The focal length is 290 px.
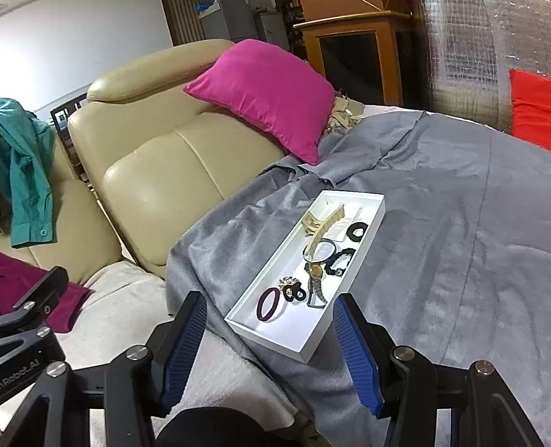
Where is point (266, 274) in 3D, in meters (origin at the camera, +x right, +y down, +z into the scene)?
(-0.015, 0.085, 0.476)

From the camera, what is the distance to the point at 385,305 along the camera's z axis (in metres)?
0.39

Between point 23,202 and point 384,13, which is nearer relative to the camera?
point 23,202

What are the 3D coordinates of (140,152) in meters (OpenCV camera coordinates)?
(-0.337, -0.178, 0.652)

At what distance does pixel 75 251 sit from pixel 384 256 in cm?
69.2

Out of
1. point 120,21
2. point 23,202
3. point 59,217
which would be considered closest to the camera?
point 23,202

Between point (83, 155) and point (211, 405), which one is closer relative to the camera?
point (211, 405)

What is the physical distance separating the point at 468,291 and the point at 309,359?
0.26 m

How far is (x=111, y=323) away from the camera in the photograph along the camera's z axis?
0.46 metres

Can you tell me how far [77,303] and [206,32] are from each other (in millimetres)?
4757

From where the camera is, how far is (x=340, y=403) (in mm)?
339

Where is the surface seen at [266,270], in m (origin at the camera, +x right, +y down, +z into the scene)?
(-0.015, 0.079, 0.478)

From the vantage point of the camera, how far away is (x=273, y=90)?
0.69 meters

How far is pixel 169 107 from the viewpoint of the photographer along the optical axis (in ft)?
2.42

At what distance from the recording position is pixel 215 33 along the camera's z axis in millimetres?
3761

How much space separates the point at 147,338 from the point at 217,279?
17.5 centimetres

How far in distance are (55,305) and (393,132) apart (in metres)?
0.86

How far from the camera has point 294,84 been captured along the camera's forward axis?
2.445 ft

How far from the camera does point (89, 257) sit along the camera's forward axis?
616 mm

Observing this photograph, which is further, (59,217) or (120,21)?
(120,21)

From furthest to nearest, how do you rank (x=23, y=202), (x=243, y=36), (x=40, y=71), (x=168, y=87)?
(x=243, y=36), (x=40, y=71), (x=168, y=87), (x=23, y=202)

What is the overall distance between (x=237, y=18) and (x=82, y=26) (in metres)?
2.31

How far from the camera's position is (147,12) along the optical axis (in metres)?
3.10
